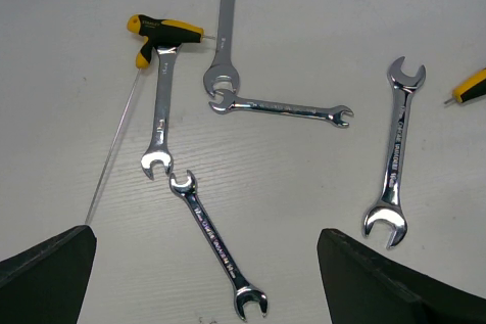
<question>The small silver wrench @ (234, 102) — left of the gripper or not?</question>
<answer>No</answer>
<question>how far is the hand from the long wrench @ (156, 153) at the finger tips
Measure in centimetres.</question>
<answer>23.8 centimeters</answer>
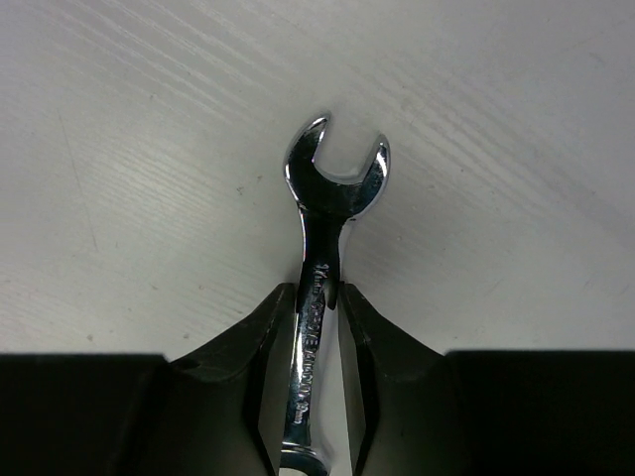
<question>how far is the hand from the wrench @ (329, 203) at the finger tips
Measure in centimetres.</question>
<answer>3.6 centimeters</answer>
